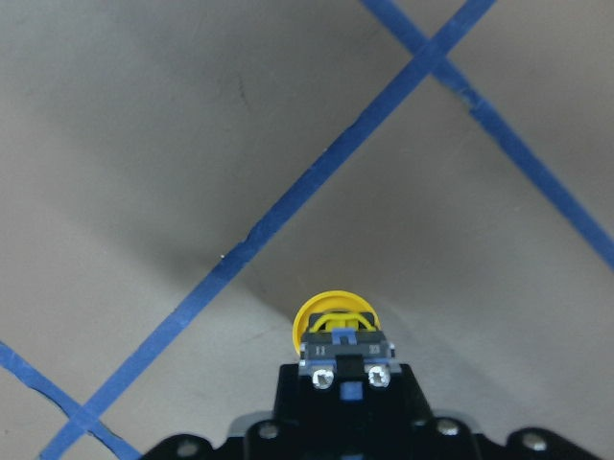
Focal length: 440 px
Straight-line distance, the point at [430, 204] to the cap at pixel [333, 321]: 8.0 centimeters.
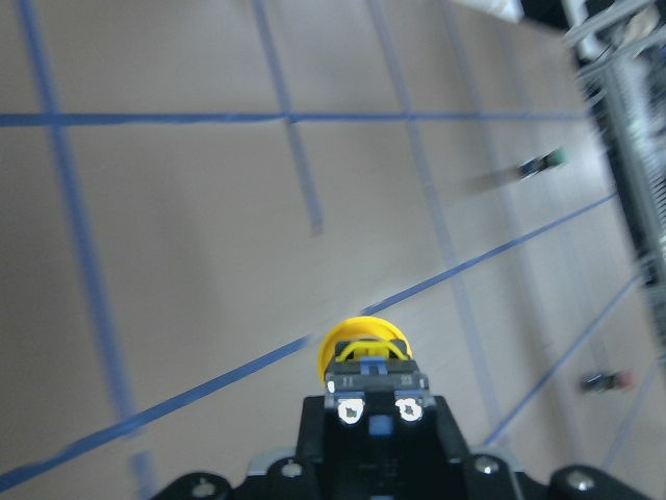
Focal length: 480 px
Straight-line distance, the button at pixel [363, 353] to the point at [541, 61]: 111.0 centimeters.
